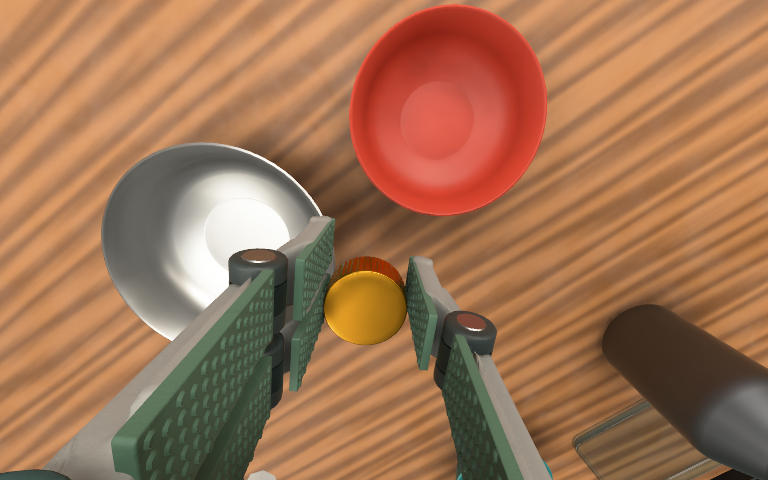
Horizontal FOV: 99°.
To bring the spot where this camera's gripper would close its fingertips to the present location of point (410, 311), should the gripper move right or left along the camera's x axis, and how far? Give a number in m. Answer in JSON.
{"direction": "right", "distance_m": 0.022}

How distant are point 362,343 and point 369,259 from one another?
0.05 metres

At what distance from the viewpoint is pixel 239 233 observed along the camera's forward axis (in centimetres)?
29.5

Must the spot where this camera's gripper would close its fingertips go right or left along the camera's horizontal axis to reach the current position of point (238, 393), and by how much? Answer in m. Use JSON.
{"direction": "left", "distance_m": 0.030}

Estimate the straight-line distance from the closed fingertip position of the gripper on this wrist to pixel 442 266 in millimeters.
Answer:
157

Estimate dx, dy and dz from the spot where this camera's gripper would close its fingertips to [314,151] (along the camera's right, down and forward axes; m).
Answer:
(-0.050, -0.101, 0.108)

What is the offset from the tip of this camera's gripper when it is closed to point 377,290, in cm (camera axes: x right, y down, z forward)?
(0.5, 0.1, 0.2)

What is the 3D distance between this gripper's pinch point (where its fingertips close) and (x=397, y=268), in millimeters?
144

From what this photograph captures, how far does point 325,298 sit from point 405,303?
0.141ft

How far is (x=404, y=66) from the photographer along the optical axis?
0.25m

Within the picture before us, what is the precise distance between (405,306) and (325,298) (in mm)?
43

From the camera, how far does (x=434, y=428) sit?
37.9cm

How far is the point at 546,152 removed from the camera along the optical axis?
28.6cm

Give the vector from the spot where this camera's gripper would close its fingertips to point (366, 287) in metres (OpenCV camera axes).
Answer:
(-0.001, -0.001, 0.001)

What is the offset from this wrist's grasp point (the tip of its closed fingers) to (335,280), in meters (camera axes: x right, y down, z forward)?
(-0.017, -0.004, 0.001)

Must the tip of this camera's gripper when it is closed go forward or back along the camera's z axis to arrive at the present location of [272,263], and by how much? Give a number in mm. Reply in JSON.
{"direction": "back", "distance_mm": 61}

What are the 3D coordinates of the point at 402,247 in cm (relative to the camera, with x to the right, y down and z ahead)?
(1.7, 0.7, 31.0)

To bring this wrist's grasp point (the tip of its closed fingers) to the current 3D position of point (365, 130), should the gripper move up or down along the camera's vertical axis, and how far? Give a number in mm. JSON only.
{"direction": "up", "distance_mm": 109}

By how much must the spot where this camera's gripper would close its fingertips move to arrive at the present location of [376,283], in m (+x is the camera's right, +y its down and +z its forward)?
(0.005, -0.003, 0.000)

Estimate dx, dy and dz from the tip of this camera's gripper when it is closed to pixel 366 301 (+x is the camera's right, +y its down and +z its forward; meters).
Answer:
(-0.001, 0.007, 0.003)
